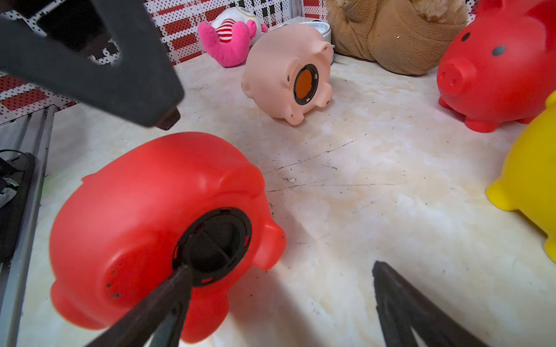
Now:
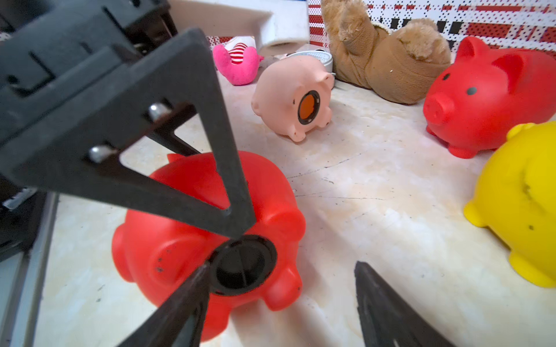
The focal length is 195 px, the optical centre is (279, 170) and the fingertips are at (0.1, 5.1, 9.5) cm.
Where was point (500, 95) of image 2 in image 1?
[535, 53]
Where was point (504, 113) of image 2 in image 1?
[539, 75]
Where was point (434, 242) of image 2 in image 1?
[454, 231]
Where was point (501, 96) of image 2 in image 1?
[535, 53]
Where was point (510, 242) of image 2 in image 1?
[546, 227]
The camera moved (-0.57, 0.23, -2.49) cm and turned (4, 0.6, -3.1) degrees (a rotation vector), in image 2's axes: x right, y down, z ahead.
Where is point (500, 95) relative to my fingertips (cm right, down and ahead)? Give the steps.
Same point in image 1: (535, 53)
Lens distortion: small
Without the rotation = (535, 53) rotated by (-4, -0.6, 3.1) degrees = (526, 85)
Shift in x = 526 − 500 = 26 px
Pixels from centre = 526 − 279 = 247 px
Depth = (focal length × move right − pixels from centre × move ahead) ÷ shift = (195 × (-0.57) − 247 × (-2.49)) ÷ 26 = (-111.15 − (-615.03)) ÷ 26 = 503.88 ÷ 26 = 19.4 cm
Right of the camera ≈ 22.2 cm
Down from the camera ≈ -7.0 cm
Offset = (right, down, depth) − fingertips = (22.2, -7.0, 19.4) − (0.1, 5.1, 9.5) = (22.1, -12.1, 9.9) cm
Would closing now pinch that exact spot? no
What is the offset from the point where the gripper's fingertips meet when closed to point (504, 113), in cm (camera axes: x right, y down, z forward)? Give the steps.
Same point in image 1: (539, 75)
Lens distortion: small
Without the rotation = (539, 75) rotated by (-4, -0.6, 3.1) degrees = (530, 106)
Shift in x = 530 − 504 = 26 px
Pixels from centre = 530 − 279 = 251 px
Depth = (focal length × move right − pixels from centre × move ahead) ÷ shift = (195 × (-0.57) − 251 × (-2.49)) ÷ 26 = (-111.15 − (-624.99)) ÷ 26 = 513.84 ÷ 26 = 19.8 cm
Right of the camera ≈ 23.0 cm
Down from the camera ≈ -5.4 cm
Offset = (right, down, depth) − fingertips = (23.0, -5.4, 19.8) − (0.1, 5.1, 9.5) = (22.9, -10.5, 10.3) cm
Would closing now pinch that exact spot? no
